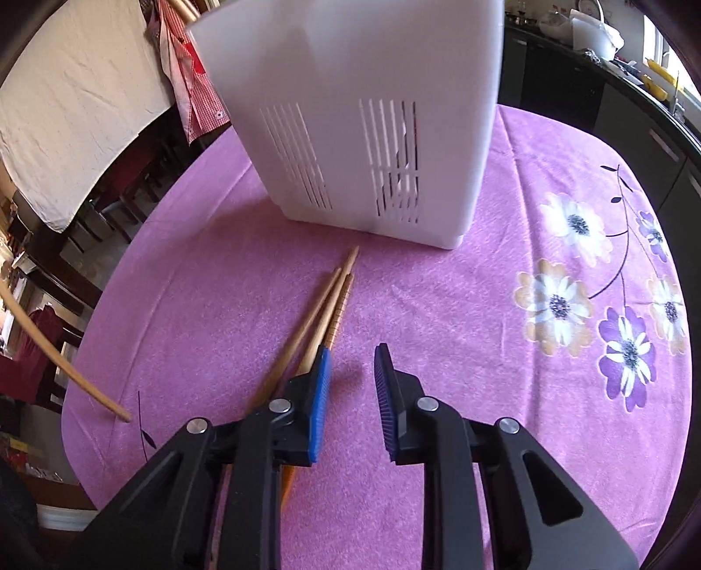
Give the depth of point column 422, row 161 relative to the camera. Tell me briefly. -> About 4.3 inches.
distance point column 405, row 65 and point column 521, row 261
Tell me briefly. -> Roughly 5.3 inches in a straight line.
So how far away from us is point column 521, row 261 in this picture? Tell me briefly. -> Looks like 5.8 inches.
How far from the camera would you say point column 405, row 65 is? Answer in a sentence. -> Its depth is about 2.7 inches.
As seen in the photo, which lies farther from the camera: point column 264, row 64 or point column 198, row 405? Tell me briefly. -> Point column 198, row 405, by depth.
